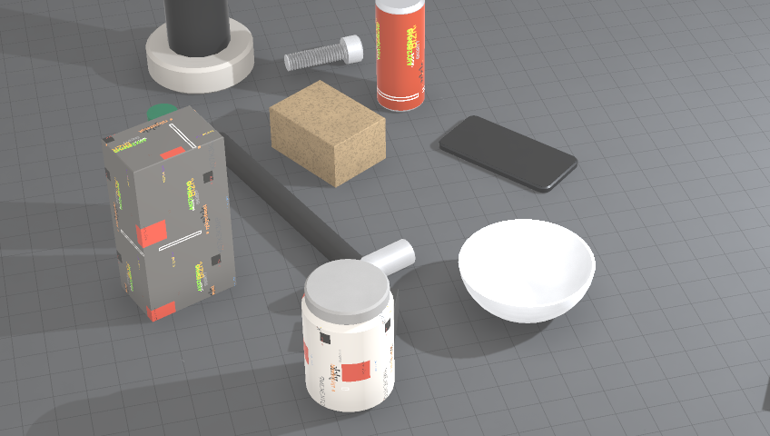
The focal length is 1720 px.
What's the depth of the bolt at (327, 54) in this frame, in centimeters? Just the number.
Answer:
196
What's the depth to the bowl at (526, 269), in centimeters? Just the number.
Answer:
168
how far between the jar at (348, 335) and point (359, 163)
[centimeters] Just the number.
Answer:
37
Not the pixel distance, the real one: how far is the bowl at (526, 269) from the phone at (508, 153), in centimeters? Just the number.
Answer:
19
